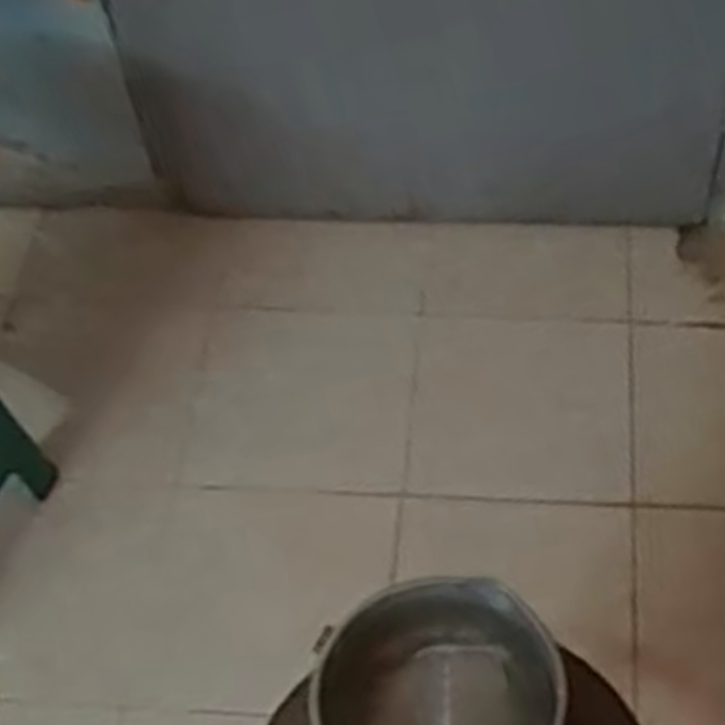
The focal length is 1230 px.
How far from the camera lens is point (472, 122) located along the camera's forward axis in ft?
5.71

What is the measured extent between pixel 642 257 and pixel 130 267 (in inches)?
30.18

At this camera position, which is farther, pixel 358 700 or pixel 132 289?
pixel 132 289

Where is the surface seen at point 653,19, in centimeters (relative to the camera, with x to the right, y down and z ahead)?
(37.6, -44.4, 156.5)

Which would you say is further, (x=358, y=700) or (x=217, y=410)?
(x=217, y=410)

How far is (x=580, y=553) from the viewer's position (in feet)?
5.12

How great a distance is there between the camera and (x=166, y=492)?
1649mm

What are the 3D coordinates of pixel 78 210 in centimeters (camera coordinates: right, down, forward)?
(-43.1, -23.3, 191.0)

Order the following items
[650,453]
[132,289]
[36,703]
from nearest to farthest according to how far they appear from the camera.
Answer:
1. [36,703]
2. [650,453]
3. [132,289]

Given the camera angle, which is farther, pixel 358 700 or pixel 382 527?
pixel 382 527

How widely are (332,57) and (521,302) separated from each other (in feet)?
1.48

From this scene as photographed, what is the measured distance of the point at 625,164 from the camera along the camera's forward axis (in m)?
1.78

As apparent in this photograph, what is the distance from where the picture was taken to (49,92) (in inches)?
69.17

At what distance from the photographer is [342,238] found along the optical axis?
1863 mm

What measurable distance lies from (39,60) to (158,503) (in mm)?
625

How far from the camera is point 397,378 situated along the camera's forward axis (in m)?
1.79

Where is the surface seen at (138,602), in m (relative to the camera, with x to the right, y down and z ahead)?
(-0.279, 0.300, 1.563)

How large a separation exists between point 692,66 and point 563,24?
20.1 centimetres

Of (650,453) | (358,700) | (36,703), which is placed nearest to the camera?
(358,700)

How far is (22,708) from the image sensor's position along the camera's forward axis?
146.0 cm

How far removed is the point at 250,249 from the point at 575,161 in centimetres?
50.1

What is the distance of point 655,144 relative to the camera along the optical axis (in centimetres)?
174.2

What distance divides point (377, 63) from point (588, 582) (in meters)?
0.74
